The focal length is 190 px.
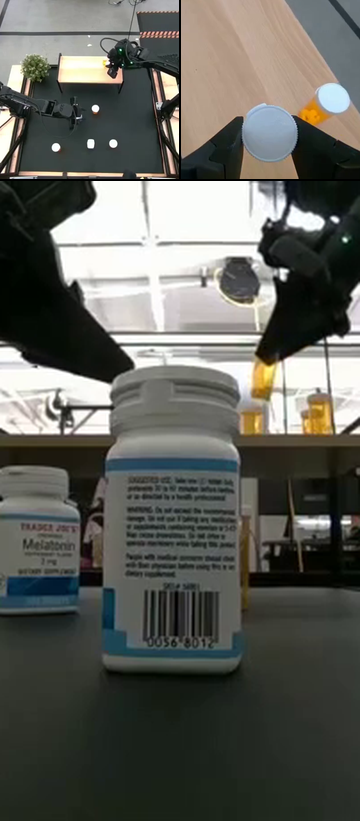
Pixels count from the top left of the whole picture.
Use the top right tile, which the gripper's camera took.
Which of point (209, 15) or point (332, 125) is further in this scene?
point (209, 15)

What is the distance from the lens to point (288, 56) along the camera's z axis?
0.802 ft

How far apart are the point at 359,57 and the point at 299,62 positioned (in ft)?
4.751

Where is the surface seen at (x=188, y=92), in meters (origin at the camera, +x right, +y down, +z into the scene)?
(-0.091, 0.003, 0.204)

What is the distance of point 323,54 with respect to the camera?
1.495m

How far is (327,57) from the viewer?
1489 mm

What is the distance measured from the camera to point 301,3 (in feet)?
5.445

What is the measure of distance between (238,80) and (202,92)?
0.043 m

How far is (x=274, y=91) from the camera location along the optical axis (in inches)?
8.74

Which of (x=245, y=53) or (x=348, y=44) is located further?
(x=348, y=44)

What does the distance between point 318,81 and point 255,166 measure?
12.2 centimetres

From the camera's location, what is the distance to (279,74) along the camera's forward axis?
0.232 metres

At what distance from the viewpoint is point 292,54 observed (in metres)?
0.246

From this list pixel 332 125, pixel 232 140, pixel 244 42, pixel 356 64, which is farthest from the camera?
pixel 356 64

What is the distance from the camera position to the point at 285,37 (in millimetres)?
256

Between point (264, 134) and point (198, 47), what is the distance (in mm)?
180

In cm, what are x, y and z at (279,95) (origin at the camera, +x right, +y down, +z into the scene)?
(1.0, 0.6, 22.1)

